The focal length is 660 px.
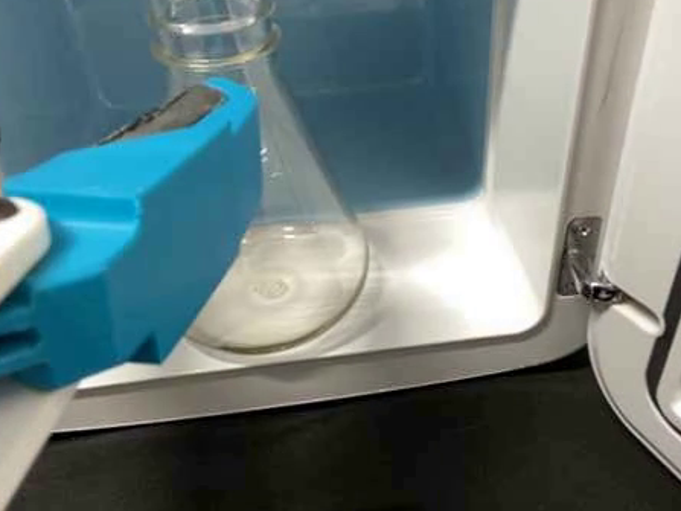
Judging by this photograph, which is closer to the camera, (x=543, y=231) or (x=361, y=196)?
(x=543, y=231)

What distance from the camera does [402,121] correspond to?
37.0cm

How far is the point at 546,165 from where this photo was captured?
0.219m

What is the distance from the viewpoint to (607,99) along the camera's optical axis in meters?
0.187

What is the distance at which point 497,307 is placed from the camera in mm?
257

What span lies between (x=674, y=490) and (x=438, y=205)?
15.0 centimetres

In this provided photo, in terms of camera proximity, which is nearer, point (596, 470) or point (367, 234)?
point (596, 470)

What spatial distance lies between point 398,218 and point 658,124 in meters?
0.144

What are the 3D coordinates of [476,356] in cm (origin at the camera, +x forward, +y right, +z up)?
(25.4, 5.2, -3.9)

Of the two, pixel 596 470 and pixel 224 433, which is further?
pixel 224 433

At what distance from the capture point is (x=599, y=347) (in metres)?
0.231

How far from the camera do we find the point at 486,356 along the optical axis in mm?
255

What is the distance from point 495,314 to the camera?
25.4 cm

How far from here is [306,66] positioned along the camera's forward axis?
39.0cm

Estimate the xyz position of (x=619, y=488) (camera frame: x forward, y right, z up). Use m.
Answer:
(0.227, 0.095, -0.080)

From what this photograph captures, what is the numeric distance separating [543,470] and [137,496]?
14.3 centimetres

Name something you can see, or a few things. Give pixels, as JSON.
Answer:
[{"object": "flask", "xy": [284, 252]}]

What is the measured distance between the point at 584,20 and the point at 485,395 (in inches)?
5.77
